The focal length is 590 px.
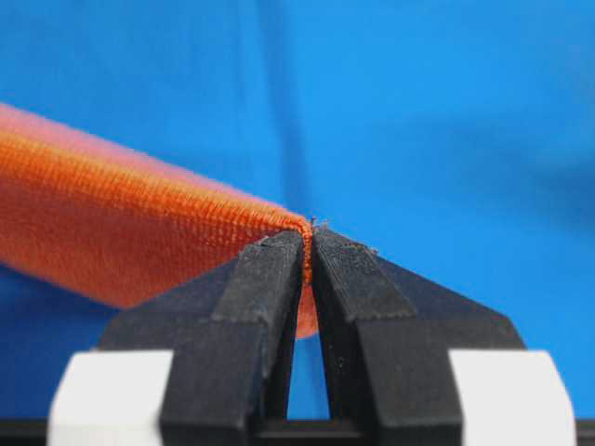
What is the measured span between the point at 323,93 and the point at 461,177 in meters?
0.094

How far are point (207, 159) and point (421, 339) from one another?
0.268m

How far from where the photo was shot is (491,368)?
68 mm

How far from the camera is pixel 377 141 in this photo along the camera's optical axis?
34.4 cm

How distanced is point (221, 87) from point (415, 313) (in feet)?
0.939

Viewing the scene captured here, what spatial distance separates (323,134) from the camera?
0.342 metres

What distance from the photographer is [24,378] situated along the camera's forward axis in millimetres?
281

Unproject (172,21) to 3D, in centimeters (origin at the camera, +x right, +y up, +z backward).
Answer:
(-7.0, 12.1, -36.1)

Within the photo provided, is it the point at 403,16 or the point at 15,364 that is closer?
the point at 15,364

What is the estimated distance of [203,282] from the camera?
3.84 inches

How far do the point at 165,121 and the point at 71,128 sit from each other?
5.2 cm

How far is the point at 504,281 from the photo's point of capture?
319 millimetres

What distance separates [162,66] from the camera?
34.9cm

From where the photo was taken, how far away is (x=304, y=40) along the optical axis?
0.364 m

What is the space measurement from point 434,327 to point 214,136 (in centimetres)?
27.3

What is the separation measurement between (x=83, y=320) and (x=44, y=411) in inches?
1.78

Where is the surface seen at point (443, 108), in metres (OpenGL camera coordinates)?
(0.095, 0.067, -0.356)

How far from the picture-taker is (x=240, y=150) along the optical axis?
33.3 cm

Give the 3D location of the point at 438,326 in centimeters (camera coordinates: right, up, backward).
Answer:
(2.0, -1.4, -7.6)
